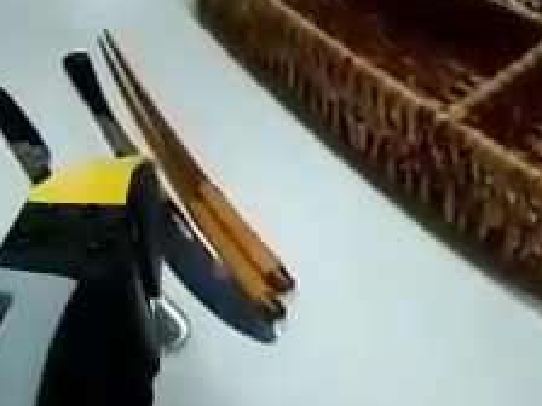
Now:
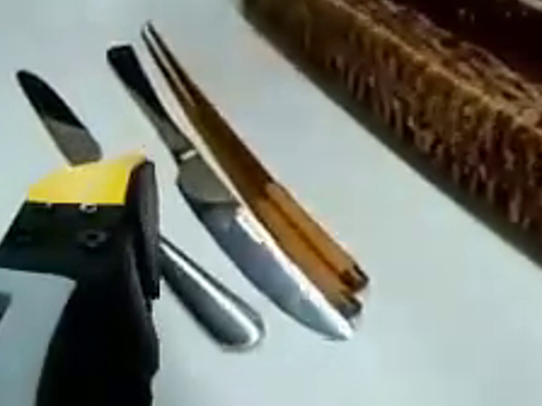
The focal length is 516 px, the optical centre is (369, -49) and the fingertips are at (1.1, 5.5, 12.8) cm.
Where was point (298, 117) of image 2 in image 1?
[241, 117]
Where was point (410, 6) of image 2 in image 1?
[359, 1]
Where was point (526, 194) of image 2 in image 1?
[458, 192]
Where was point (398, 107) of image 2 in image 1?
[334, 104]
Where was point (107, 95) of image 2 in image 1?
[62, 102]
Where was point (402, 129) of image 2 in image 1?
[339, 126]
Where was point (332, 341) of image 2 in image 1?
[260, 344]
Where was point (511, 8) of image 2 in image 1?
out of view
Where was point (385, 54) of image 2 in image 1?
[315, 51]
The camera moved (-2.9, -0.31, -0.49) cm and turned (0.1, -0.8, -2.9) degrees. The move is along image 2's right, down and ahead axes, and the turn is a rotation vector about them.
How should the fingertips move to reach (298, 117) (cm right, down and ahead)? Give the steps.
In image 1: (241, 117)
Lens distortion: too large to triangulate
Estimated depth: about 24.5 cm
Right of the camera: about -3.5 cm
Down from the camera: about 8.3 cm
Offset = (right, down, depth) - fingertips = (-3.5, 8.3, 24.5) - (1.1, 5.5, 12.8) = (-4.6, 2.8, 11.7) cm
Is that point where the fingertips would close? no
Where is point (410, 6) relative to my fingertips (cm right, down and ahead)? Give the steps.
In image 1: (359, 1)
Lens distortion: small
Corrected for the turn = (359, 1) rotated by (-0.1, 0.8, 2.9) degrees = (364, 2)
Parallax in x = 364 - 410 = -46 px
Pixels from centre = 364 - 369 = -5 px
Depth = (focal length * move right - pixels from centre * move ahead) / parallax = (516 * (-2.9) - (-5) * (-0.49)) / (-46) = (-1496.4 - 2.45) / (-46) = -1498.85 / (-46) = 32.6 cm
Right of the camera = (x - centre x) * depth / focal length = (410 - 369) * 32.6 / 516 = 2.6 cm
Down from the camera = (y - centre y) * depth / focal length = (6 - (-49)) * 32.6 / 516 = 3.5 cm
Offset = (right, down, depth) - fingertips = (2.6, 3.5, 32.6) - (1.1, 5.5, 12.8) = (1.5, -2.0, 19.8) cm
Is that point where the fingertips would close? no
